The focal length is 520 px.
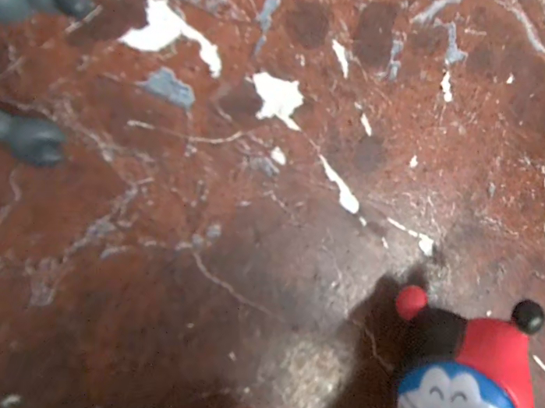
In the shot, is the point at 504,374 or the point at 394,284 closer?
the point at 504,374

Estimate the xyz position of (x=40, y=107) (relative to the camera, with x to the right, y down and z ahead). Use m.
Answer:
(-0.038, -0.016, 0.101)

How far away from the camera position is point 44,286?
0.103 m

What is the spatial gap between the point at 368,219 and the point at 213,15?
0.050 meters

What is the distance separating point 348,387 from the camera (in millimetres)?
117

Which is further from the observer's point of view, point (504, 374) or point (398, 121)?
point (398, 121)

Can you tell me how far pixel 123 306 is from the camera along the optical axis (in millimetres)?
106

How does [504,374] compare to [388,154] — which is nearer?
[504,374]

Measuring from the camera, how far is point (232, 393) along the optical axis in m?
0.111

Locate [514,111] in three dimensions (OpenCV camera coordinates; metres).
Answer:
(0.062, -0.022, 0.123)

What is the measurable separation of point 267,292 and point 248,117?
3.3 cm

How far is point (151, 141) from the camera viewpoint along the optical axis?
0.345ft

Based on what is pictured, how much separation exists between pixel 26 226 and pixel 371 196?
64 millimetres

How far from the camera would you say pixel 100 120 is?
10.3 cm

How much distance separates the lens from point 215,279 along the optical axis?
0.109 metres

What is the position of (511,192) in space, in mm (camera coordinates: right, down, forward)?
(61, -3, 124)

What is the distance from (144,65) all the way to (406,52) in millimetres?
55

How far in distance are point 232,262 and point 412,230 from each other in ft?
0.133

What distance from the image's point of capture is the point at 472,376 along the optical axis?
9.4 cm

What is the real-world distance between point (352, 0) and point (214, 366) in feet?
0.250

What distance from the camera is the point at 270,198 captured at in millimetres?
110
